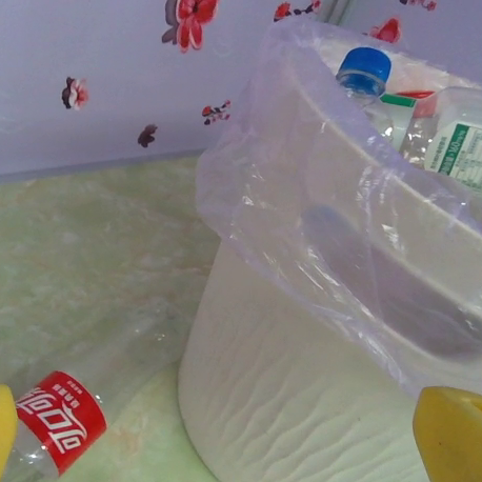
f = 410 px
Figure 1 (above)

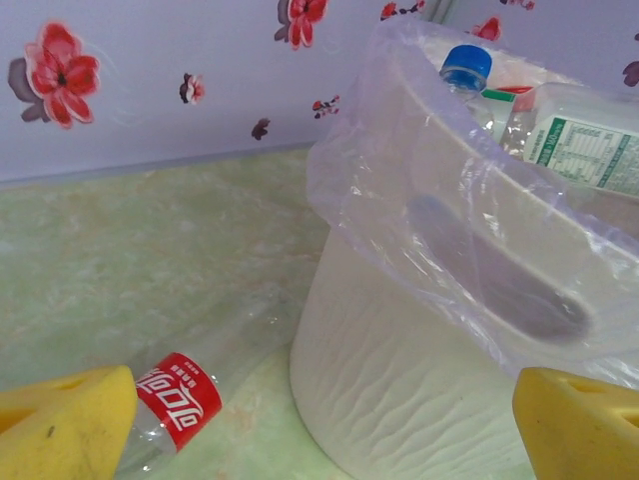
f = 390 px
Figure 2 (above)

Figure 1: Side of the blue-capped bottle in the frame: right.
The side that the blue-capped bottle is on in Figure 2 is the right.
